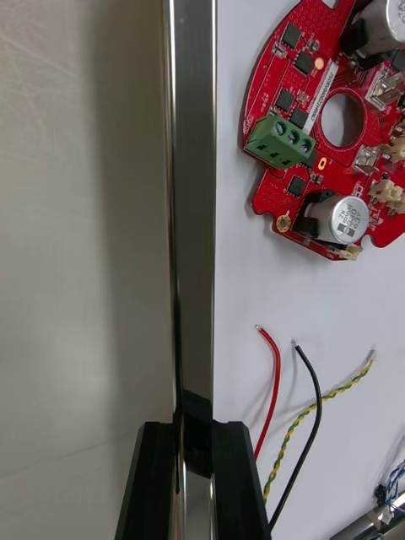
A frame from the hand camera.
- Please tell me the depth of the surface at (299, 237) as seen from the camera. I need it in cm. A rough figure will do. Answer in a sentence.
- The depth is 15 cm.
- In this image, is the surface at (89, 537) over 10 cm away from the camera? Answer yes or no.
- yes
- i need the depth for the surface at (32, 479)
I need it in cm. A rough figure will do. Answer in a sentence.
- I'd say 13 cm.
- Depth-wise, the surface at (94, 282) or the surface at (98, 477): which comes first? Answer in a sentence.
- The surface at (94, 282) is closer.
